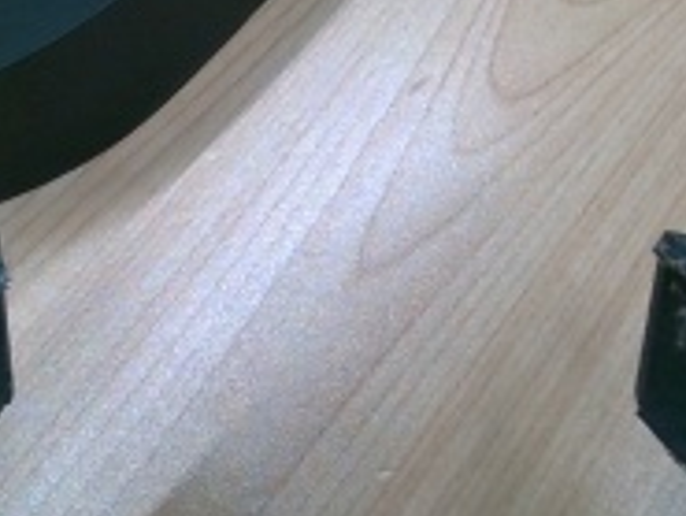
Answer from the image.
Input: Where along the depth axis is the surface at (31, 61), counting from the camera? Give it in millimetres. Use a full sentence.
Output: The surface at (31, 61) appears at a camera distance of 128 millimetres.
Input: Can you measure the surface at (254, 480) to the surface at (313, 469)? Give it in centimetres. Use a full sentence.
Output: The distance of the surface at (254, 480) from the surface at (313, 469) is about 0.9 centimetres.
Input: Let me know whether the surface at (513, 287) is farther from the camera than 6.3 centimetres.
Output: Yes.
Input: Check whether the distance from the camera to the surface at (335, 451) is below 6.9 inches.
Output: Yes.
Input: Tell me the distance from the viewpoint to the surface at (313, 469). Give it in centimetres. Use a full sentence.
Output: Along the camera's viewing axis, the surface at (313, 469) is 12.3 centimetres out.
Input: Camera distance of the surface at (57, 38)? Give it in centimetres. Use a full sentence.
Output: Along the camera's viewing axis, the surface at (57, 38) is 12.8 centimetres out.
